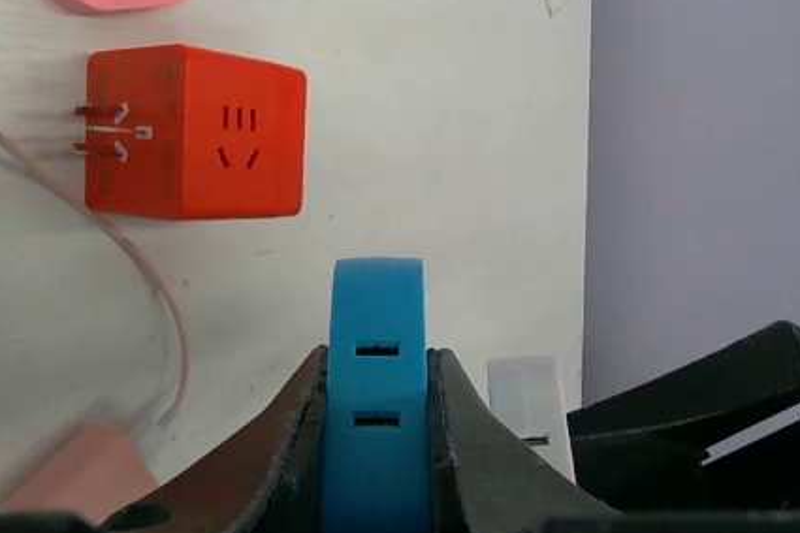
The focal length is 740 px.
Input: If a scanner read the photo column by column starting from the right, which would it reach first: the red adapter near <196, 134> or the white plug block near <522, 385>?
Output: The white plug block.
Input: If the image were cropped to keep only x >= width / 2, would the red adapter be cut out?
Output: Yes.
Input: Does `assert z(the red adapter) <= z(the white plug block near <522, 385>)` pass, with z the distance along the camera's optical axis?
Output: No.
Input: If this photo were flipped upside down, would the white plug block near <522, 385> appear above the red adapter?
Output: Yes.
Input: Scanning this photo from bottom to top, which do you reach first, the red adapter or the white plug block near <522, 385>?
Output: The white plug block.
